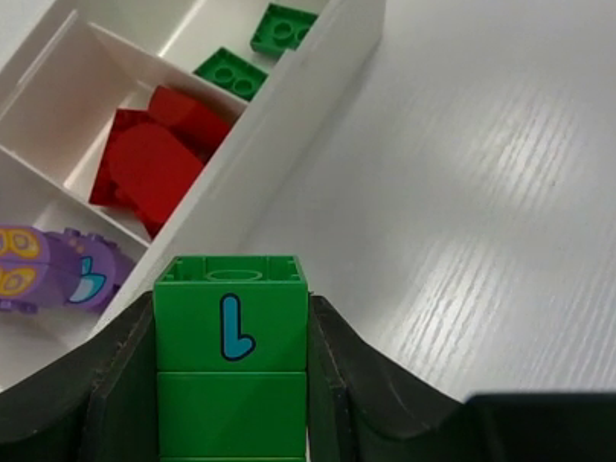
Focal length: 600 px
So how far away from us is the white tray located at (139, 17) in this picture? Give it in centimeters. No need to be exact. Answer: around 37 centimeters
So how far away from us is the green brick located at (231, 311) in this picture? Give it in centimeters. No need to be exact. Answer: around 12 centimeters
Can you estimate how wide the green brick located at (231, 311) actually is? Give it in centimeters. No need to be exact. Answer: around 3 centimeters
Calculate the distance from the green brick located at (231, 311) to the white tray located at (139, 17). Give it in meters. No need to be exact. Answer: around 0.30 meters
